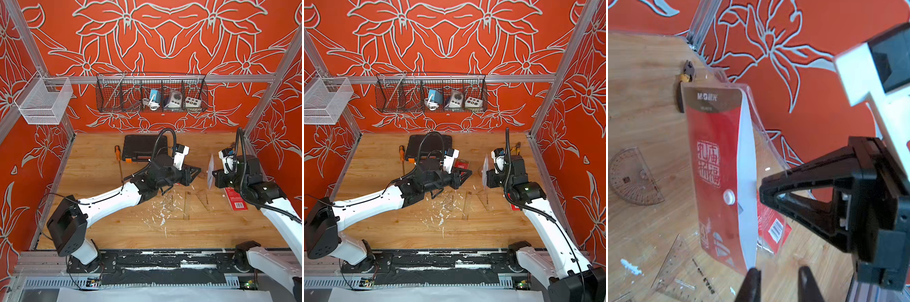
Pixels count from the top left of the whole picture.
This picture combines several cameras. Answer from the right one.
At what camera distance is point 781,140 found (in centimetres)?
66.3

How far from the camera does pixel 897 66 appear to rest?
4.75 inches

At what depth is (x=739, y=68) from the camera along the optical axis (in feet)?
2.206

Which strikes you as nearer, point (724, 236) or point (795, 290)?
point (724, 236)

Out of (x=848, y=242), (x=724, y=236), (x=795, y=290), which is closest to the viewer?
(x=848, y=242)

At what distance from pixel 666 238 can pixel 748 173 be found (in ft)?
0.734

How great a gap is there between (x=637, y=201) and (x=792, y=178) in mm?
261

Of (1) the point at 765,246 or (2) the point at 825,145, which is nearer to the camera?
(1) the point at 765,246

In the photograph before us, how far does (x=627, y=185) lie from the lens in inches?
13.89

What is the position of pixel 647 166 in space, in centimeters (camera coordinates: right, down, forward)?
(-17.6, 2.2, 38.5)

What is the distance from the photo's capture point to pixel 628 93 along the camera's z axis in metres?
0.448

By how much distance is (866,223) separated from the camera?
0.164m

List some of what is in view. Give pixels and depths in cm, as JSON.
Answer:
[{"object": "protractor", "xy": [634, 178], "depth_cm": 36.3}, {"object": "ruler set pouch", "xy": [719, 174], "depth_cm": 18.3}, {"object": "set square", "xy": [690, 283], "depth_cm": 32.4}]

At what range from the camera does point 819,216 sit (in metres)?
0.194

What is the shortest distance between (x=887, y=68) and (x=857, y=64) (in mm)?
17

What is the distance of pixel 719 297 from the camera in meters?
0.332

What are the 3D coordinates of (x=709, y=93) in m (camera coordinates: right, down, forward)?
(-0.035, -0.039, 0.170)

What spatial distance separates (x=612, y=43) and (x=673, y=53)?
0.438 feet
